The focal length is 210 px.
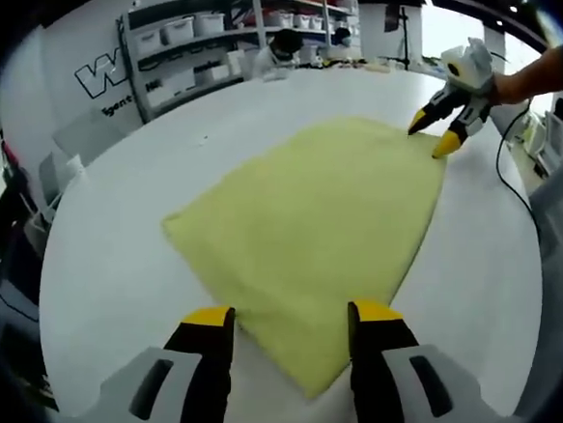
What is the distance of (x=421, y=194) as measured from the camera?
19.0 centimetres

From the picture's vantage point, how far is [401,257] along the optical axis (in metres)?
0.144

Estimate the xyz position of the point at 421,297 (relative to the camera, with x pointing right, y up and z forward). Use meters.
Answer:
(0.103, -0.065, 0.116)

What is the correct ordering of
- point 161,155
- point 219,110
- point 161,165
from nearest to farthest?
point 161,165
point 161,155
point 219,110

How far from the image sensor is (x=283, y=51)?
1201 mm

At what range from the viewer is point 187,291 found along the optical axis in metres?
0.150

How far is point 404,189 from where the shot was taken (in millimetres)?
199

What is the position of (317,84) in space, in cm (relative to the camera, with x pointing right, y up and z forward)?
(12.9, 47.4, 65.2)

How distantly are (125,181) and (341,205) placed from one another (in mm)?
403

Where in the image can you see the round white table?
[110,270]

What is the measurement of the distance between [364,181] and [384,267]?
109 millimetres

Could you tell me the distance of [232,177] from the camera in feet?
0.831

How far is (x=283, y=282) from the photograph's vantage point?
0.478 ft

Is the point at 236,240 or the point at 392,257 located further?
the point at 236,240

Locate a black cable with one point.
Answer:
(498, 164)

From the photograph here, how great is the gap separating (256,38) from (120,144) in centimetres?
267.5

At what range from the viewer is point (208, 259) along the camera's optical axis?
0.547 ft

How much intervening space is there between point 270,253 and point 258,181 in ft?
0.337

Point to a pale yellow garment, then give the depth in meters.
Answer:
(315,222), 0.181 meters

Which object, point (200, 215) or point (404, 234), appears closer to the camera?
point (404, 234)
